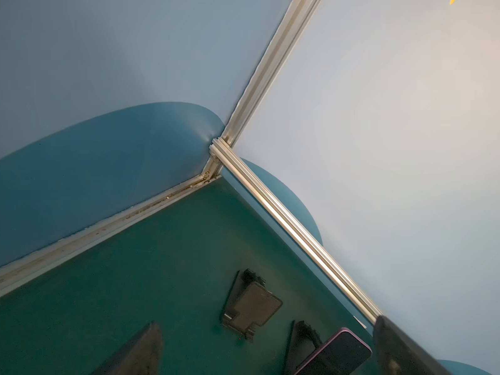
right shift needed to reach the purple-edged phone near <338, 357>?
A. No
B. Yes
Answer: B. Yes
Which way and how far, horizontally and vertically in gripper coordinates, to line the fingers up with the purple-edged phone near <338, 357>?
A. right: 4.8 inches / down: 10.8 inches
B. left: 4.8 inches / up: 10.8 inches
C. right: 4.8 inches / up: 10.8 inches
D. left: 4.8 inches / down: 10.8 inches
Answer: A. right: 4.8 inches / down: 10.8 inches
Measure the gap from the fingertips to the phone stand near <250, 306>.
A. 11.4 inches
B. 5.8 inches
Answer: A. 11.4 inches
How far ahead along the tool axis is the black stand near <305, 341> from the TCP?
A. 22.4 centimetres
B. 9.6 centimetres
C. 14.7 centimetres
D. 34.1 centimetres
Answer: A. 22.4 centimetres
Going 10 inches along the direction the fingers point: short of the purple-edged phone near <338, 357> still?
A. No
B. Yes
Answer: A. No
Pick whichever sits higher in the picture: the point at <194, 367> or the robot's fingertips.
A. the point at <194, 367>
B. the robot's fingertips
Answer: B. the robot's fingertips
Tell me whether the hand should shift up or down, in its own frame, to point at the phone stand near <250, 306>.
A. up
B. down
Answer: B. down
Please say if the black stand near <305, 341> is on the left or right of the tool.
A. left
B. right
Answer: B. right
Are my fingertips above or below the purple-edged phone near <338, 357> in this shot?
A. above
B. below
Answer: A. above
